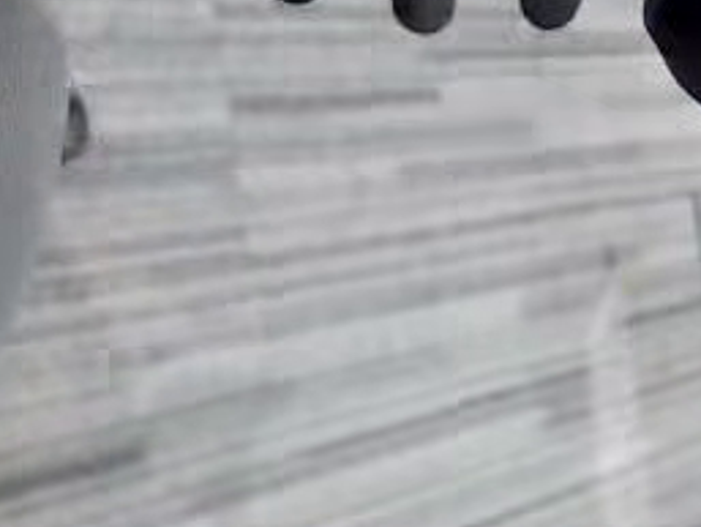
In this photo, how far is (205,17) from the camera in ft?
2.046

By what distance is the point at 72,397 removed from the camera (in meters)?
0.600

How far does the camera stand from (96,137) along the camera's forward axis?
0.598 metres

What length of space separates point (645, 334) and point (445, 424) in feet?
0.787

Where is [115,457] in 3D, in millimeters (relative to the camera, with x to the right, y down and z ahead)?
(-153, 128, 611)

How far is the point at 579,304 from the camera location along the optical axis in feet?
2.529

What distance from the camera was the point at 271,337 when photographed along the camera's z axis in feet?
2.138

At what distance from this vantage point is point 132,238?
0.610 meters

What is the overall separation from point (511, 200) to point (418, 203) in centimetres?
9.7

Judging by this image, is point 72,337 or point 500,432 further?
point 500,432

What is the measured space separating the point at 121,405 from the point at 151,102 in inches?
8.30

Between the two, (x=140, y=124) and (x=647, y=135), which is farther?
(x=647, y=135)

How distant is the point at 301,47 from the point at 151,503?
0.348 meters

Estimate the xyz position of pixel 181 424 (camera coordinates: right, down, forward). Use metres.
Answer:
(-0.115, 0.111, 0.629)

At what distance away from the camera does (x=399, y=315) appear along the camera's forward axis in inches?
27.35

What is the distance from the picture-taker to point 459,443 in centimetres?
72.1

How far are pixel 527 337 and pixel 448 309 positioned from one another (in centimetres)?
8.8

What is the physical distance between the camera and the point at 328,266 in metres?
0.669

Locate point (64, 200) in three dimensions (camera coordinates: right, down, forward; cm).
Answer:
(-18.9, -4.4, 59.1)

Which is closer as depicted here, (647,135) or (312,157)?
(312,157)

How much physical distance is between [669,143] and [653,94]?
0.181 ft
